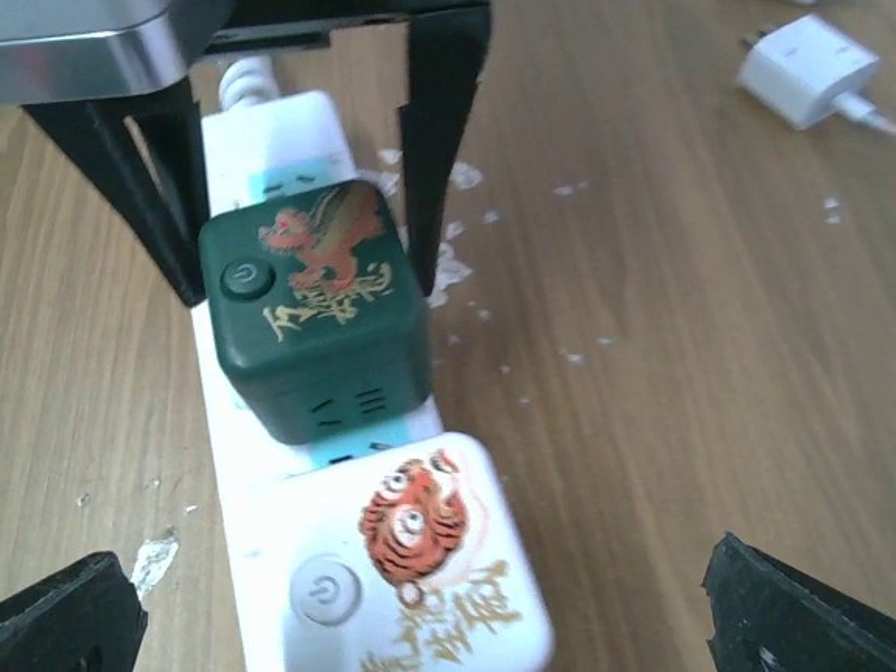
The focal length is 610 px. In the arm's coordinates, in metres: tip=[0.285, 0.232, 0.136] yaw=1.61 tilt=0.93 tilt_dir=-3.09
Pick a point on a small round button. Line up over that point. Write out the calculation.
Small round button: pixel (325, 587)
Going straight down, the gripper lands at: (424, 610)
Offset right in the picture ≈ -0.021 m
Offset up in the picture ≈ 0.005 m
Picture right, in the arm's axes = (cos(yaw), sin(yaw)) = (cos(1.61), sin(1.61)) = (-0.039, 0.999)
Picture up, in the arm's axes = (-sin(yaw), cos(yaw)) = (-0.999, -0.039)
Move = offset right × picture right + offset up × picture up = -0.021 × (-0.039, 0.999) + 0.005 × (-0.999, -0.039) = (-0.004, -0.021) m
New position = tip + move = (0.285, 0.232) + (-0.004, -0.021) = (0.281, 0.211) m
Length of the move = √((-0.004)² + (-0.021)²) = 0.021 m
Already lined up (within 0.02 m)? 0.021 ≥ 0.02, so no
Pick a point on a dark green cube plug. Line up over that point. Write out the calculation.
Dark green cube plug: pixel (318, 307)
Going straight down, the gripper lands at: (424, 610)
Offset right in the picture ≈ -0.027 m
Offset up in the picture ≈ 0.074 m
Picture right, in the arm's axes = (cos(yaw), sin(yaw)) = (cos(1.61), sin(1.61)) = (-0.039, 0.999)
Picture up, in the arm's axes = (-sin(yaw), cos(yaw)) = (-0.999, -0.039)
Move = offset right × picture right + offset up × picture up = -0.027 × (-0.039, 0.999) + 0.074 × (-0.999, -0.039) = (-0.073, -0.030) m
New position = tip + move = (0.285, 0.232) + (-0.073, -0.030) = (0.212, 0.202) m
Length of the move = √((-0.073)² + (-0.030)²) = 0.079 m
Already lined up (within 0.02 m)? 0.079 ≥ 0.02, so no
